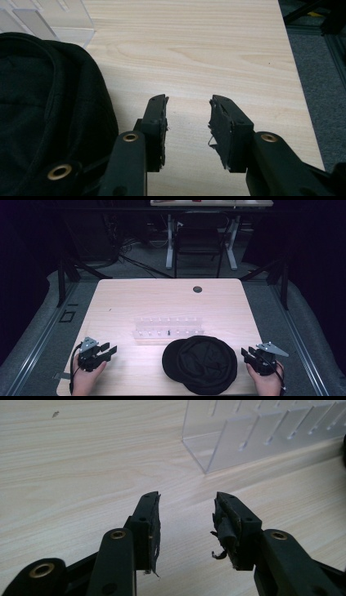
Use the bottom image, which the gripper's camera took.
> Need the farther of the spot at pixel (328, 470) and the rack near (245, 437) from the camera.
the spot at pixel (328, 470)
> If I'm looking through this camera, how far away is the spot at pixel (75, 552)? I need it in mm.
approx. 143 millimetres
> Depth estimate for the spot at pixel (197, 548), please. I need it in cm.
approx. 15.8 centimetres
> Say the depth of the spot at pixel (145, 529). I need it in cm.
approx. 7.6 centimetres
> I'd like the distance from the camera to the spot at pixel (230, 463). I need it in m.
approx. 0.213 metres
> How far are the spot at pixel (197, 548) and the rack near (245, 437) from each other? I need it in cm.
approx. 12.1 centimetres
